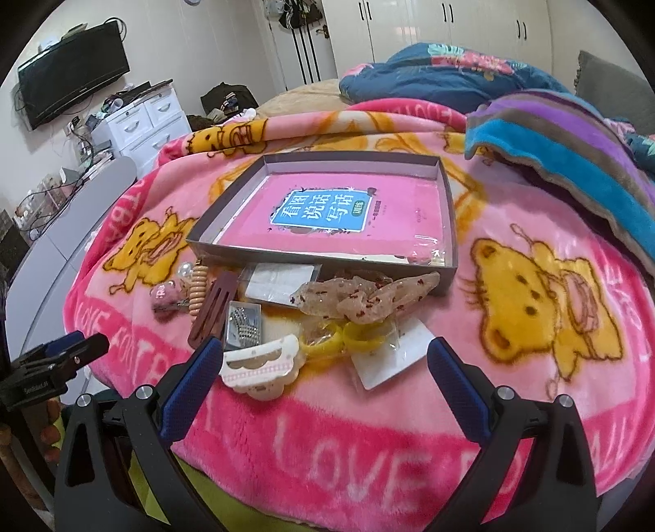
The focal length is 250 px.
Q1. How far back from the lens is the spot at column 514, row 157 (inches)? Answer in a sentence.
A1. From where the picture was taken, the spot at column 514, row 157 is about 9.8 in away.

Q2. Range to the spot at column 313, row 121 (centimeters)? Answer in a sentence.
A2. The depth of the spot at column 313, row 121 is 46.6 cm.

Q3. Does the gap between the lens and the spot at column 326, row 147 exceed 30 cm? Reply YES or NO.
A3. YES.

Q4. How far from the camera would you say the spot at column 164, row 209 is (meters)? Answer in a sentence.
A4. Seen from the camera, the spot at column 164, row 209 lies at a depth of 0.429 m.

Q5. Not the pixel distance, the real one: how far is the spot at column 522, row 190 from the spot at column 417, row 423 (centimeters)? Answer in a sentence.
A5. The spot at column 417, row 423 lies at a distance from the spot at column 522, row 190 of about 36.3 cm.

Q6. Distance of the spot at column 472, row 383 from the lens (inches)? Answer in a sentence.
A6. The spot at column 472, row 383 appears at a camera distance of 2.8 in.

